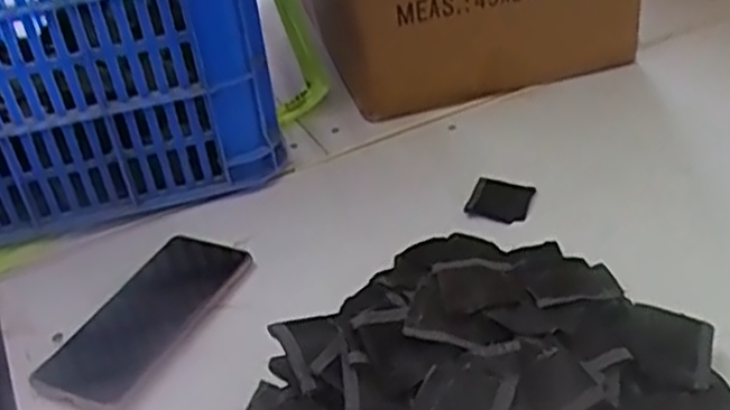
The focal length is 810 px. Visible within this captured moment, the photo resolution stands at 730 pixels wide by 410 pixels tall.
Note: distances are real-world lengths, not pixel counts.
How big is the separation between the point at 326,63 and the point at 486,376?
45.3 centimetres

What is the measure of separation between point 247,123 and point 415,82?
0.185 m

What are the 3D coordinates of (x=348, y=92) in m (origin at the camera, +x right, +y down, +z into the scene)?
(-0.017, -0.112, 0.806)

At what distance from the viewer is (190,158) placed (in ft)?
2.282

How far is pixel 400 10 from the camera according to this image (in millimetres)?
729

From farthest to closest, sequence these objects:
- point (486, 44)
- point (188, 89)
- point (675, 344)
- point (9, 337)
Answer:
point (486, 44)
point (188, 89)
point (9, 337)
point (675, 344)

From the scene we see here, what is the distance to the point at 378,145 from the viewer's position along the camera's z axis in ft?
2.532

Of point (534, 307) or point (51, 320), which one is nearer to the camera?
point (534, 307)

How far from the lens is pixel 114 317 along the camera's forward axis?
2.359 feet

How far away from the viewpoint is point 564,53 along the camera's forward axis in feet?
2.616

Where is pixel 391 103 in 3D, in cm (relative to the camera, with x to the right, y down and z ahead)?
(2.6, -10.0, 79.4)

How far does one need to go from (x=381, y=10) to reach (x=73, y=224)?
0.330 m

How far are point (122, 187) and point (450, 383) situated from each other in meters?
0.385

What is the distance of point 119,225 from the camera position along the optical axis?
2.310 feet

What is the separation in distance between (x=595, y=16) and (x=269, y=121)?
0.335 meters

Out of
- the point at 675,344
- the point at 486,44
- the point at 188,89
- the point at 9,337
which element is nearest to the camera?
the point at 675,344

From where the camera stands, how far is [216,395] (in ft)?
1.654

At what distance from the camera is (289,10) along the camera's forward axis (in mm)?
796

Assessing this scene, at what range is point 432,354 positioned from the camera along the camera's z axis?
0.452 meters

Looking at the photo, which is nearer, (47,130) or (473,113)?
(47,130)

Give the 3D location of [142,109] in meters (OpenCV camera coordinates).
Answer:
(-0.177, -0.076, 0.645)

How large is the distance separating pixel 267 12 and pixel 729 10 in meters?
0.521

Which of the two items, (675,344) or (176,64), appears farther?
(176,64)
